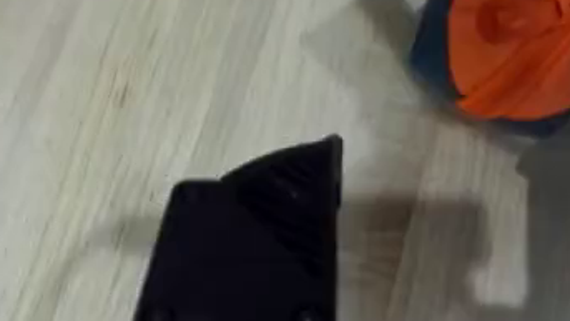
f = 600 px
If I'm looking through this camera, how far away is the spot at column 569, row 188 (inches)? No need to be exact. 11 inches or so.
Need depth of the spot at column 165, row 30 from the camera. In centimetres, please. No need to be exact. Looks like 30 centimetres.
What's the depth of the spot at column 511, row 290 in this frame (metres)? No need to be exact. Looks like 0.26 metres.
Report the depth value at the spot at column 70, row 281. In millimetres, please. 277 millimetres, roughly.
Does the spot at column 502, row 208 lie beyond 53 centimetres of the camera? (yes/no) No.
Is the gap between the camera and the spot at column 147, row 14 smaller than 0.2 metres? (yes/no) No.
